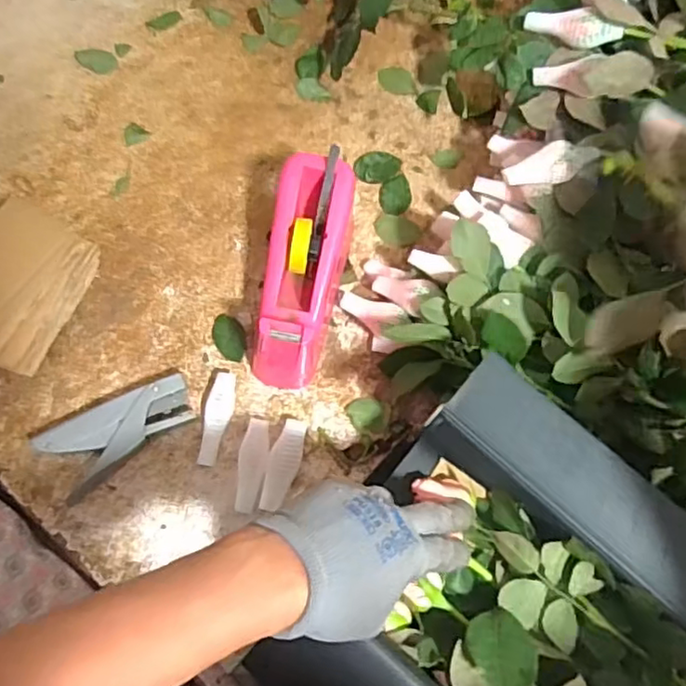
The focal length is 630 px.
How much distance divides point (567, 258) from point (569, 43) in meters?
0.202

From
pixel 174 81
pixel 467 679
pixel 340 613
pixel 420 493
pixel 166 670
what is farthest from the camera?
pixel 174 81

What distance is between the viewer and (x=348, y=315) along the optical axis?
25.67 inches

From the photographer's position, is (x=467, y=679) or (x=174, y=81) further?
(x=174, y=81)

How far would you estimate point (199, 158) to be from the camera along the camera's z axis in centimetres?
69.4

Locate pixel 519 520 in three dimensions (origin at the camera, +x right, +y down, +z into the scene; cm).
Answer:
(13.2, 13.5, 50.0)

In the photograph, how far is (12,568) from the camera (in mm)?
506

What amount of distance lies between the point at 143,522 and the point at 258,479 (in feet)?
0.380

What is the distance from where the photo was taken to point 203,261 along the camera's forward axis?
2.159ft

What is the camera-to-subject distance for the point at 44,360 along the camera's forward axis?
0.604 meters

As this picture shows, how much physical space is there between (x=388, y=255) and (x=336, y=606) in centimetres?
40.6

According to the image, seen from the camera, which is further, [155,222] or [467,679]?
[155,222]

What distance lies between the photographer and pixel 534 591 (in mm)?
474

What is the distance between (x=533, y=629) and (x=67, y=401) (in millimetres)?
446

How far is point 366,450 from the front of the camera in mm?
616

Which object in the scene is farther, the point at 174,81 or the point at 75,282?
the point at 174,81

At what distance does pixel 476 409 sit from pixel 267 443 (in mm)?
211

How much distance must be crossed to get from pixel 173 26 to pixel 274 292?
389mm

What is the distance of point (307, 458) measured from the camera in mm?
610

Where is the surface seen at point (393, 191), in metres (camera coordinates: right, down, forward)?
(0.053, -0.164, 0.698)

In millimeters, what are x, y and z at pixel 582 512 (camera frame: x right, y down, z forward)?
(162, 116, 453)

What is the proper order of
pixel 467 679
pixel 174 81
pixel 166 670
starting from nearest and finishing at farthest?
1. pixel 166 670
2. pixel 467 679
3. pixel 174 81

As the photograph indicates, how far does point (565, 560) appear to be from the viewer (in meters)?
0.479
